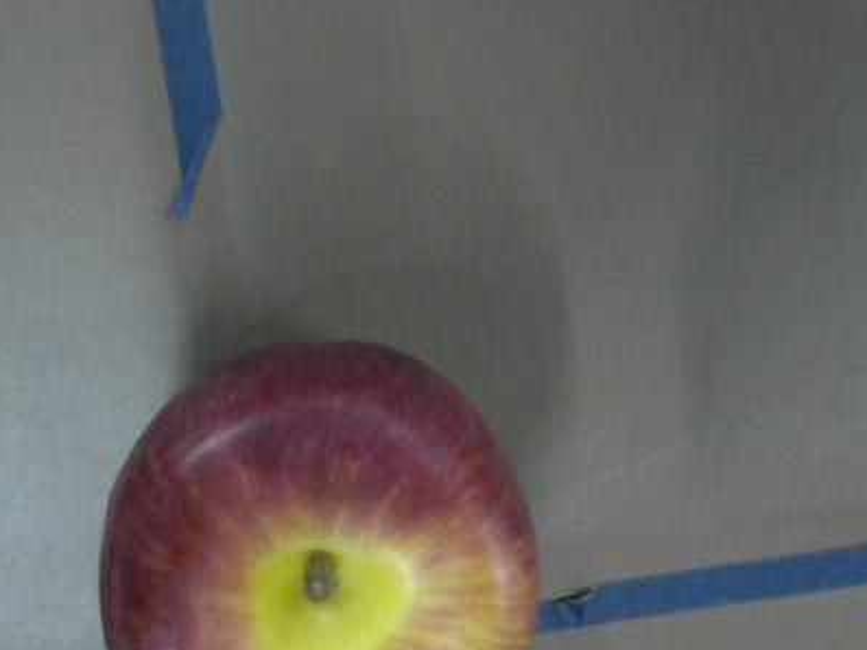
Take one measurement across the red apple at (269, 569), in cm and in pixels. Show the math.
Real size ≈ 6.8 cm
Opposite edges: (101, 569), (536, 569)
Size in the image = 536 - 101 = 435 px
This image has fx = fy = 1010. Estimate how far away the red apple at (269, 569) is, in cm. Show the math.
Distance = focal length * real size / size in the image = 1010 * 6.8 / 435 = 15.8 cm
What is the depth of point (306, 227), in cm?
20.1
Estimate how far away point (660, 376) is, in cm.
20.9
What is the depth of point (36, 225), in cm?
19.9
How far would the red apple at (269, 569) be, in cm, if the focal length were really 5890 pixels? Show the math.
Distance = focal length * real size / size in the image = 5890 * 6.8 / 435 = 92.1 cm
